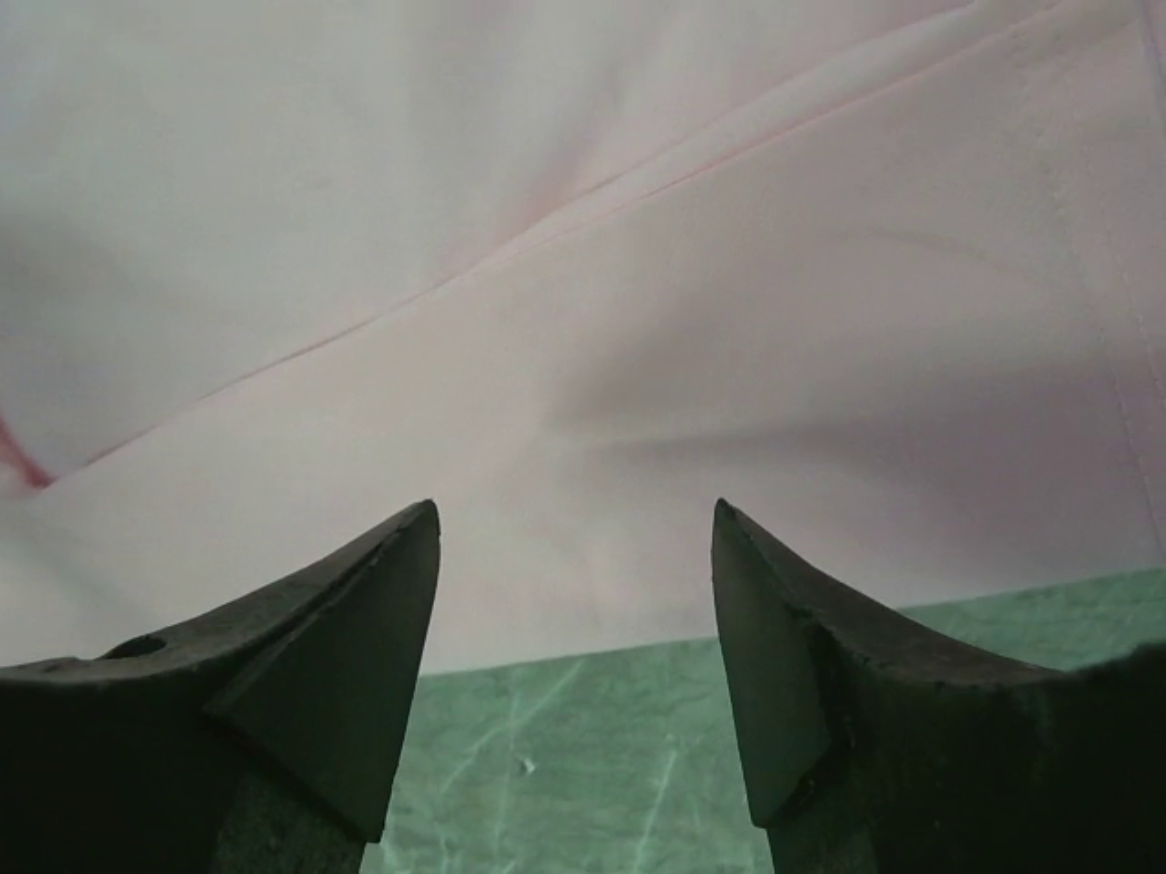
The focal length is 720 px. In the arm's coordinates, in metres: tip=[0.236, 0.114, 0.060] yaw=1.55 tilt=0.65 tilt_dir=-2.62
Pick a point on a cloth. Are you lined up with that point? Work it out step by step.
Cloth: at (569, 272)
Going straight down, the gripper lands at: (644, 448)
Gap right in the image ≈ -0.021 m
Gap up in the image ≈ 0.046 m
Image right, in the arm's axes = (cos(yaw), sin(yaw)) = (cos(1.55), sin(1.55)) = (0.021, 1.000)
Image up, in the arm's axes = (-sin(yaw), cos(yaw)) = (-1.000, 0.021)
Move = gap right * image right + gap up * image up = -0.021 * (0.021, 1.000) + 0.046 * (-1.000, 0.021) = (-0.046, -0.020) m
Goal = tip + move = (0.236, 0.114) + (-0.046, -0.020) = (0.190, 0.094) m
Distance to move = sqrt((-0.046)^2 + (-0.020)^2) = 0.050 m
Lined up (within 0.02 m)? 0.050 >= 0.02, so no
